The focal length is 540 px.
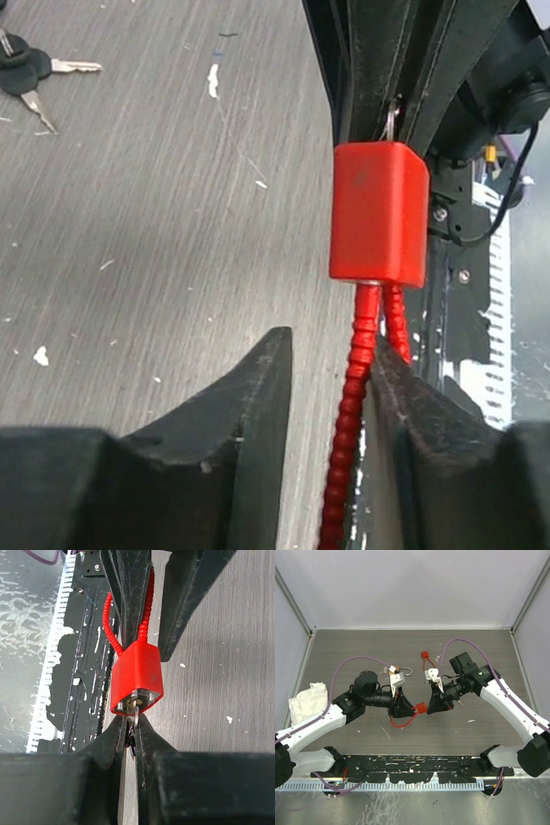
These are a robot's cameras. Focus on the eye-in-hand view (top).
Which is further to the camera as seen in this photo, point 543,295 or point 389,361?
point 543,295

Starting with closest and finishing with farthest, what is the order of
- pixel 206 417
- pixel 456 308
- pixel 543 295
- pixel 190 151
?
pixel 206 417 < pixel 190 151 < pixel 456 308 < pixel 543 295

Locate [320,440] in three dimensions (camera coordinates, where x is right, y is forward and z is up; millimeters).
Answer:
(29, 343, -107)

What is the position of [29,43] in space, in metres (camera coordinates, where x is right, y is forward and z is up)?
(-0.162, 0.375, 0.154)

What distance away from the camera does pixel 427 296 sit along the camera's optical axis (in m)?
0.412

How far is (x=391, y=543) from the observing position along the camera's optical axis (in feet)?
0.266

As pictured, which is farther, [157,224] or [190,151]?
[190,151]

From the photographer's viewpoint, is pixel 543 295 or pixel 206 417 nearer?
pixel 206 417

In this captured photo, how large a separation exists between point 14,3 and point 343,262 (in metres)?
0.373

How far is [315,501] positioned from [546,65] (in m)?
0.319

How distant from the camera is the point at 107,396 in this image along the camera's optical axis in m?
0.312

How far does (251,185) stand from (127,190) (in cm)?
8.7

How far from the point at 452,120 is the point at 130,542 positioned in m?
0.439

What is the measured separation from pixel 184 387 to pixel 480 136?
0.300 meters

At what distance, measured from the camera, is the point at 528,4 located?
340 millimetres

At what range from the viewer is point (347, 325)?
1.247 ft

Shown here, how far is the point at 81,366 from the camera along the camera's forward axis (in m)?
0.313

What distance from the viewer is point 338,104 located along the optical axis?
0.159m

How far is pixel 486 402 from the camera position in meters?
0.395

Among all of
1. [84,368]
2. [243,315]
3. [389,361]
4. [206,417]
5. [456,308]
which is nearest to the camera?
[206,417]

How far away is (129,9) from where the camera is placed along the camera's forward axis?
0.413 m

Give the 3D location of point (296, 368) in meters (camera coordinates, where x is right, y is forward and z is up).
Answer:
(0.015, 0.355, -0.061)
